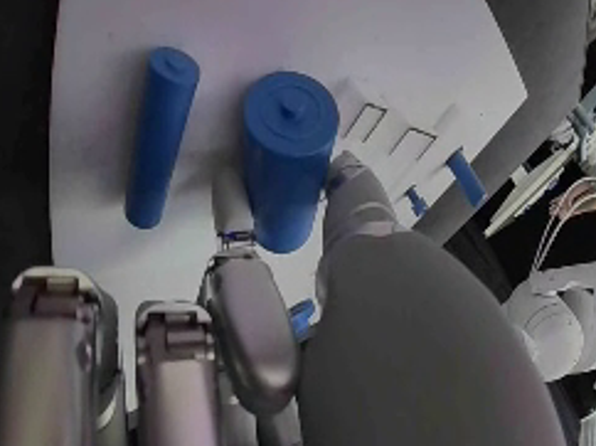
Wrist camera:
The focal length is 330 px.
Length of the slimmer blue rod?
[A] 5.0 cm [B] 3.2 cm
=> A
